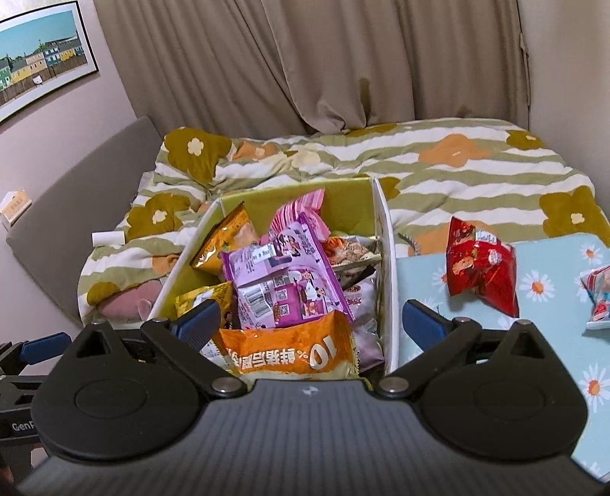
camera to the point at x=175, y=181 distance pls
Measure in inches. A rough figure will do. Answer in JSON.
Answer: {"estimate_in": 45}
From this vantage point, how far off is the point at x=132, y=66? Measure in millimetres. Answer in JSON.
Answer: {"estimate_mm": 1171}
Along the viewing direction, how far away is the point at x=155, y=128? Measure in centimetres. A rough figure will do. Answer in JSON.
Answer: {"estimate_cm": 144}
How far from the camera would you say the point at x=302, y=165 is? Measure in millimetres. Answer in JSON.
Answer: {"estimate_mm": 1084}
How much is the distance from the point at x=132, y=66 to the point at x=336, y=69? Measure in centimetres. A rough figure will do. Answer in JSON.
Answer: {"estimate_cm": 115}
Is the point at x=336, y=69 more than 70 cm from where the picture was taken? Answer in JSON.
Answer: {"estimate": true}
